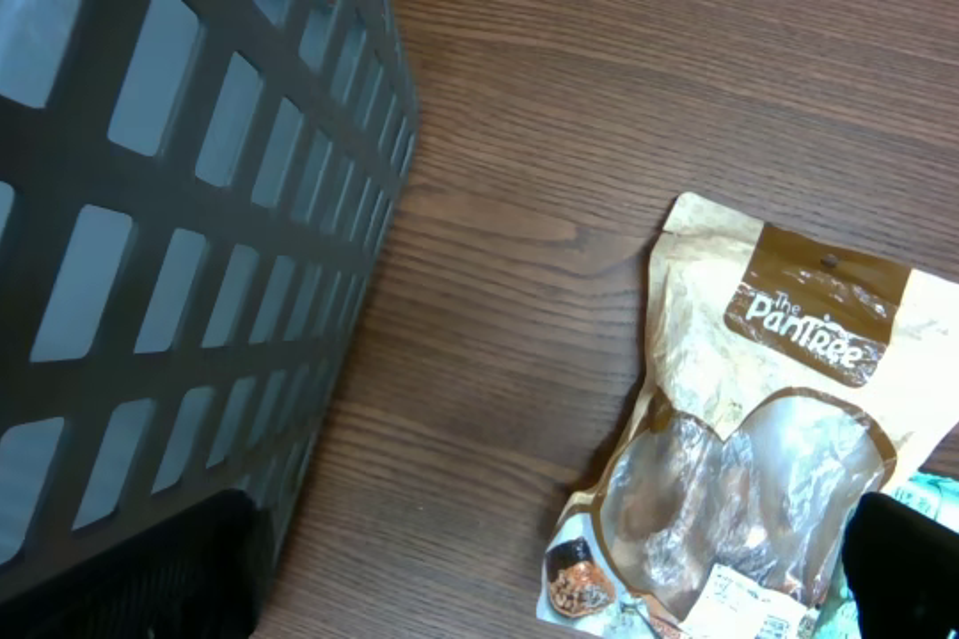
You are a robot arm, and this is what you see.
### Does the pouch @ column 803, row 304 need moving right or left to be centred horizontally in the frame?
Left

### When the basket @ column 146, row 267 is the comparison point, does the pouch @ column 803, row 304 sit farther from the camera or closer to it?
Farther

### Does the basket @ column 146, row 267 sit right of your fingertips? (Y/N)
N

